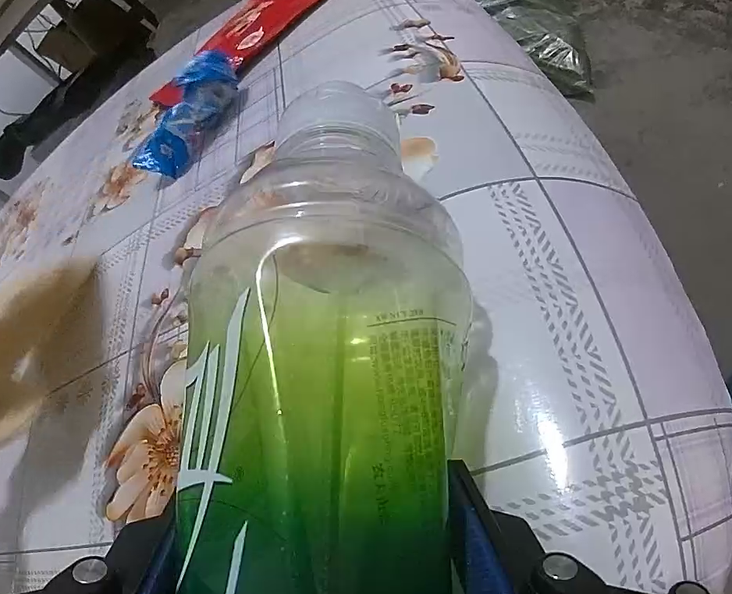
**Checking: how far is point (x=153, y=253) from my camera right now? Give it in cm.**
25 centimetres.

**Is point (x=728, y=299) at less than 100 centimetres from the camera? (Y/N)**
Y

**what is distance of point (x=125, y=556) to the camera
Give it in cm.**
7 centimetres from the camera.

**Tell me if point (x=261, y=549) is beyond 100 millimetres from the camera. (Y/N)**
N

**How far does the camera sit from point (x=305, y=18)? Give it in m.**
0.33 metres or so.

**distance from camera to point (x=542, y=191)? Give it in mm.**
Roughly 164 millimetres.

